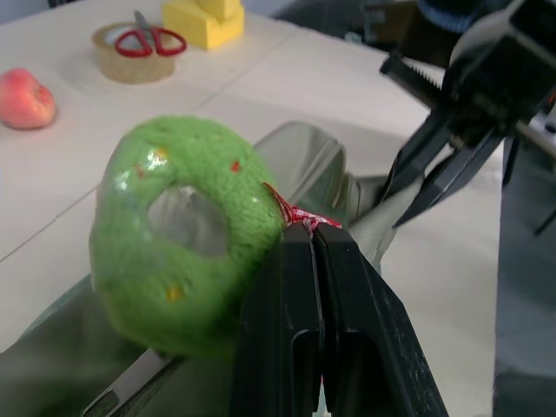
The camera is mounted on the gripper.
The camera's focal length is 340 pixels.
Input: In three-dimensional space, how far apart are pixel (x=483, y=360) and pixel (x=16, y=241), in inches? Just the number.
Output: 15.6
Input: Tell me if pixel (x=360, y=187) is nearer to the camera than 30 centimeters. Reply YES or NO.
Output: YES
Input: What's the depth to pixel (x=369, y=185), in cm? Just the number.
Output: 15.9
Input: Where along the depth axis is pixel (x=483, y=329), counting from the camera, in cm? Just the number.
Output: 28.4
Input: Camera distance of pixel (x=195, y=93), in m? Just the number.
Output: 0.468
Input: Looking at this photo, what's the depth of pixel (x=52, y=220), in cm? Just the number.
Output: 30.7
